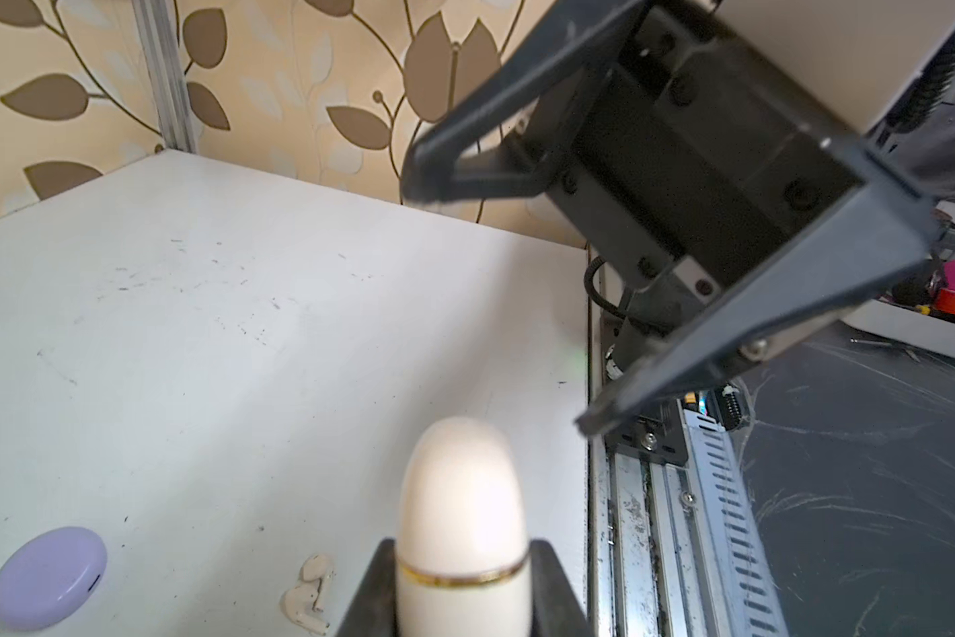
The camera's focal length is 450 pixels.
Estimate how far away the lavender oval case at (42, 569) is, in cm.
26.3
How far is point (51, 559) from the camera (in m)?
0.257
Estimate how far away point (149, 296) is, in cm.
46.3
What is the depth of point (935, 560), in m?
0.350
